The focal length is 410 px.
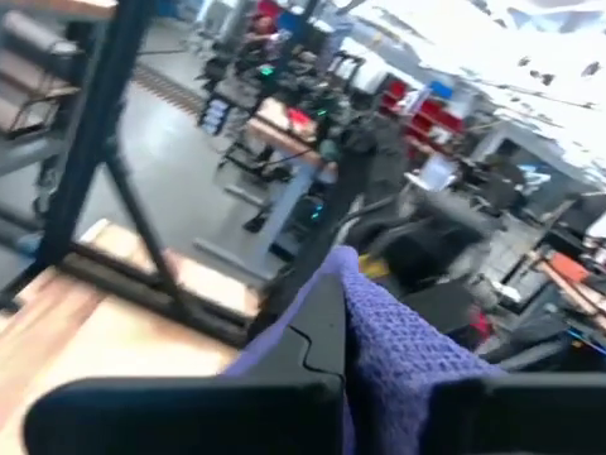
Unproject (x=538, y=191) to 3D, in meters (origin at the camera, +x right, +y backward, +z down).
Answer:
(2.659, -4.648, -0.407)

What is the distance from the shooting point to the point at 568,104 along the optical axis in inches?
176.96

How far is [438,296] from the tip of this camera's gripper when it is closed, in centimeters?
22.0

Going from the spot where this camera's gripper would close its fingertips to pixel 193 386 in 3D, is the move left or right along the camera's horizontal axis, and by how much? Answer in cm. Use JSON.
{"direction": "left", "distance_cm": 1.8}

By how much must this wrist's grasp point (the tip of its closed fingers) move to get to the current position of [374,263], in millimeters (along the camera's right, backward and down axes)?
(57, -276, 16)

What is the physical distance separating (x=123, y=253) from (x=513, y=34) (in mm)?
5188

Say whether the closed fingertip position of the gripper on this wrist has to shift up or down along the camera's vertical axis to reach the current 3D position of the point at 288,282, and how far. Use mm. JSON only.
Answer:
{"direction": "down", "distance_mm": 67}

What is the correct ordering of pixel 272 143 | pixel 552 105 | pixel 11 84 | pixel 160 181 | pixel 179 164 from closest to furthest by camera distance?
pixel 11 84 < pixel 272 143 < pixel 160 181 < pixel 179 164 < pixel 552 105

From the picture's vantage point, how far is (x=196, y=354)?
24.95 inches

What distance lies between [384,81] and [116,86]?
478.9 cm

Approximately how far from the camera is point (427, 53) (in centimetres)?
487.5

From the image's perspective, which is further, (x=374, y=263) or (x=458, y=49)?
(x=458, y=49)

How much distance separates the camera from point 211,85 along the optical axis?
80.88 inches

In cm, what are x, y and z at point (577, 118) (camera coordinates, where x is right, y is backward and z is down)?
(300.6, -449.3, -119.6)

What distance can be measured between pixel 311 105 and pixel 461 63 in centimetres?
307.5

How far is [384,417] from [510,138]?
539.8 centimetres

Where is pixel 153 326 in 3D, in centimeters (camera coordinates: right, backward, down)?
(-23.4, -63.6, 15.4)

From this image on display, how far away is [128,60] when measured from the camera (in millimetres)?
508

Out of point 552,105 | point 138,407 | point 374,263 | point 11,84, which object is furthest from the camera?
point 552,105

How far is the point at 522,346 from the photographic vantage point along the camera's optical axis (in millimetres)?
3298

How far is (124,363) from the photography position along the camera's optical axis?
0.554 meters

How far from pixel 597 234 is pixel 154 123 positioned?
13.463 ft

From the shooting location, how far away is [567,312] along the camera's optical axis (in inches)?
129.62

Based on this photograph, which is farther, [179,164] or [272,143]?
[179,164]

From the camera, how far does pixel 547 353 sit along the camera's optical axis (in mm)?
3089

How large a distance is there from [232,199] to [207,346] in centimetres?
261.2

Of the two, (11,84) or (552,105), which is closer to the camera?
(11,84)
